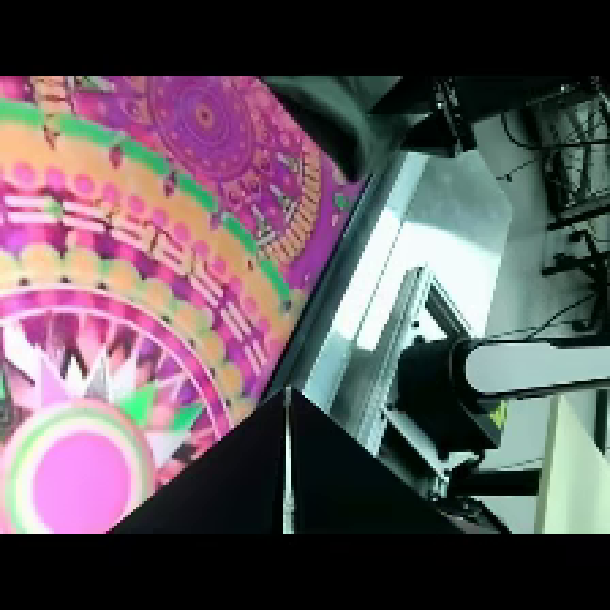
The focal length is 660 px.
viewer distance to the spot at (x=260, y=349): 25.8 inches
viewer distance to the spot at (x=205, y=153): 25.6 inches
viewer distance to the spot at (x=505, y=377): 27.1 inches
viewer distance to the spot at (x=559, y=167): 132.9 inches
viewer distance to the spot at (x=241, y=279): 25.7 inches
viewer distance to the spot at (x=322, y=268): 29.8 inches
